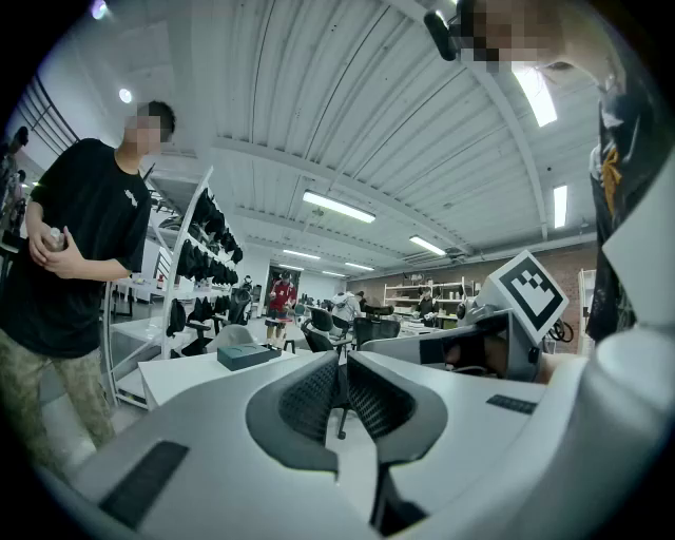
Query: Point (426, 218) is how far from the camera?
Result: Its depth is about 288.1 centimetres.
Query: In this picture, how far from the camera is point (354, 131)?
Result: 143.3 centimetres, roughly.
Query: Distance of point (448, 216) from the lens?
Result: Somewhere near 268.8 centimetres.
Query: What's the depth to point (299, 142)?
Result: 164.3 centimetres.
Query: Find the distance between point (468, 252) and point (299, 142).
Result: My estimate is 459.5 centimetres.
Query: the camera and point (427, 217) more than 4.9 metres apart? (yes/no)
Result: No.
